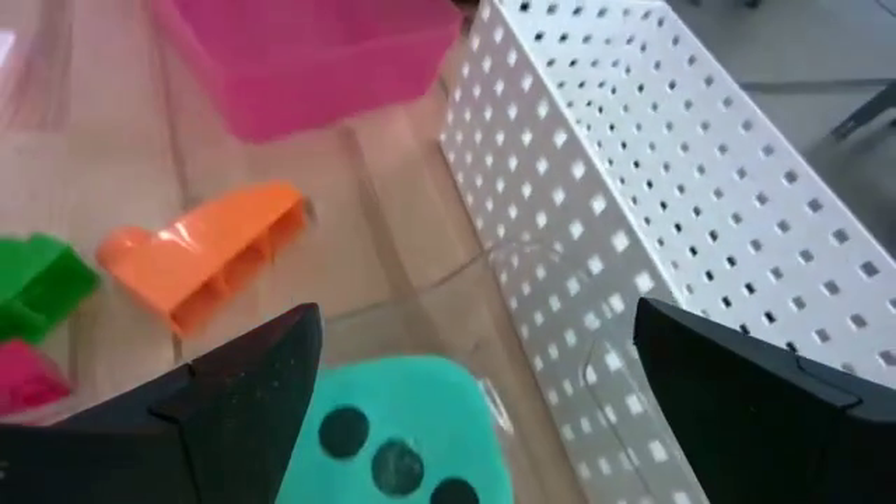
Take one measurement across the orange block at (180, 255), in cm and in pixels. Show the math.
Real size ≈ 8.4 cm
Endpoints: (137, 297), (257, 185)
Apparent size = √((257 - 137)² + (297 - 185)²) = 164 px
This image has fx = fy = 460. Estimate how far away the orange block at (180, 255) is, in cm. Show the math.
Distance = focal length · real size / apparent size = 460 · 8.4 / 164 = 23.6 cm
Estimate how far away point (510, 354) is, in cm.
27.8
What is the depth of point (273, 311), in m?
0.255
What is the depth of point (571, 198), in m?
0.223
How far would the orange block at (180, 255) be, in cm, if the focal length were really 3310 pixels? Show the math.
Distance = focal length · real size / apparent size = 3310 · 8.4 / 164 = 169.5 cm
